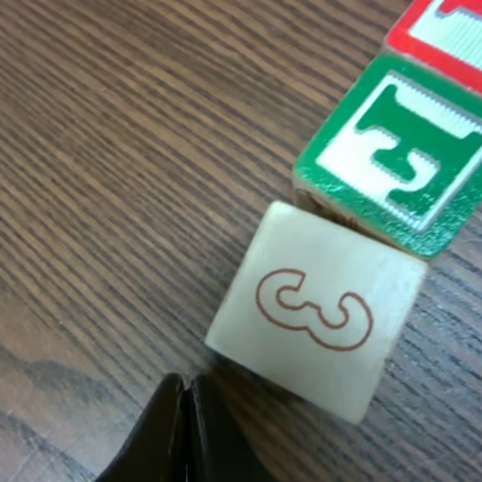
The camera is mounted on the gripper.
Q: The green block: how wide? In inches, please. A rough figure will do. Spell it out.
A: one inch
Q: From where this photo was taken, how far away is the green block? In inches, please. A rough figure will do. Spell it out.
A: three inches
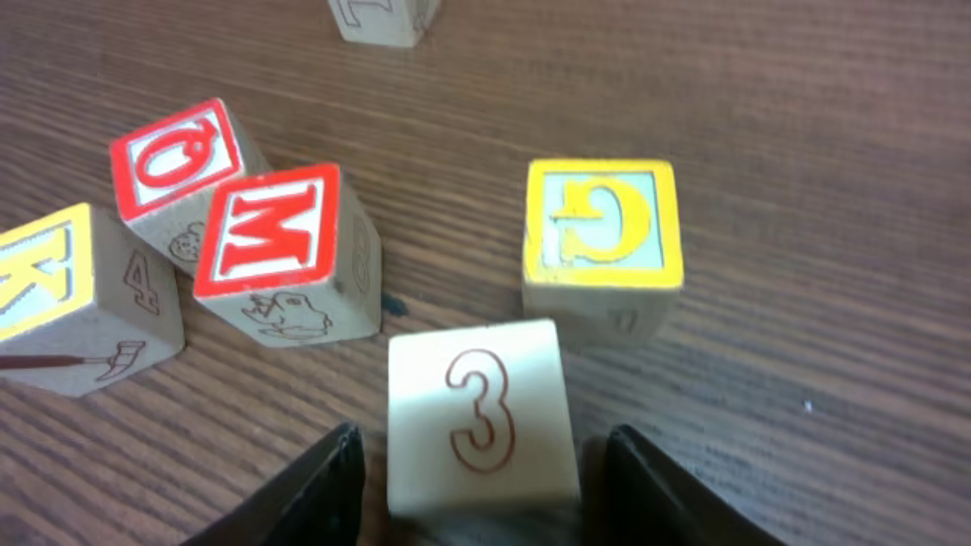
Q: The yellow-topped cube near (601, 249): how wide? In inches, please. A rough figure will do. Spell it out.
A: one inch
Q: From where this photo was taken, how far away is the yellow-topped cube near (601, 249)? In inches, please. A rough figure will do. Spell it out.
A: four inches
